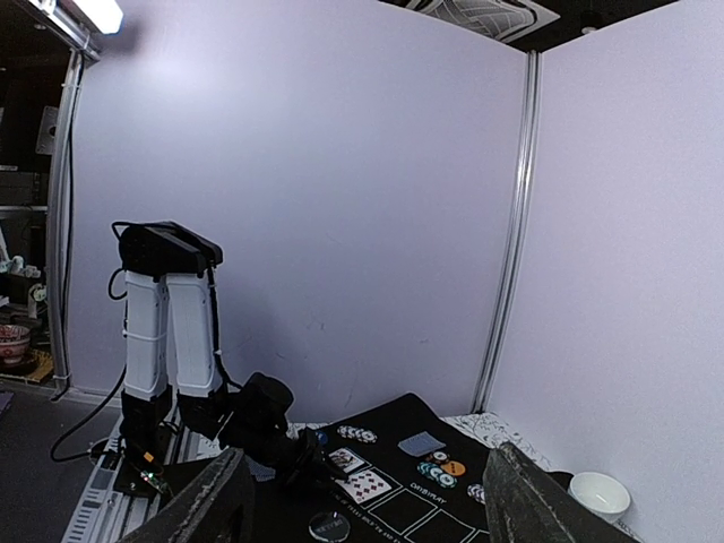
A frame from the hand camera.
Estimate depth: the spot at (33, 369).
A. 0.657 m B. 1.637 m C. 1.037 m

A

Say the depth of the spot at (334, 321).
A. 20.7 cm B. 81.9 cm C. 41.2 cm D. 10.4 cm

B

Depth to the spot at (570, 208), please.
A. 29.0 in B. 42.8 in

A

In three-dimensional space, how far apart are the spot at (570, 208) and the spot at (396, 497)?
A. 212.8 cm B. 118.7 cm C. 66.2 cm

C

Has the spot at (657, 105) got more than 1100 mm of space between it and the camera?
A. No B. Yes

A

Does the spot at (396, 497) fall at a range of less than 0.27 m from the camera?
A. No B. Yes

A

